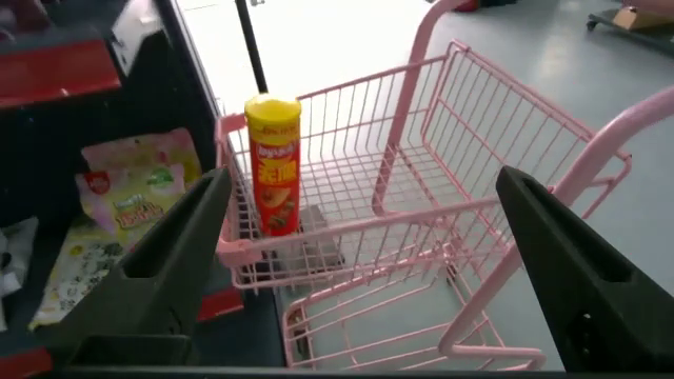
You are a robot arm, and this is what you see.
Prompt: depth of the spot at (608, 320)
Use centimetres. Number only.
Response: 6.9

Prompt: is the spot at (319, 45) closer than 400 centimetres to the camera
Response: yes

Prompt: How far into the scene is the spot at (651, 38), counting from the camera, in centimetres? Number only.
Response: 227.2

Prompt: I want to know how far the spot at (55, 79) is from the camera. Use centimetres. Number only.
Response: 30.1

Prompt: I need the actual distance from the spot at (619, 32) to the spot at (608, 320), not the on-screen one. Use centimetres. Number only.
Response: 347.7

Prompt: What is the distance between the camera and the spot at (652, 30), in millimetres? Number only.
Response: 2349

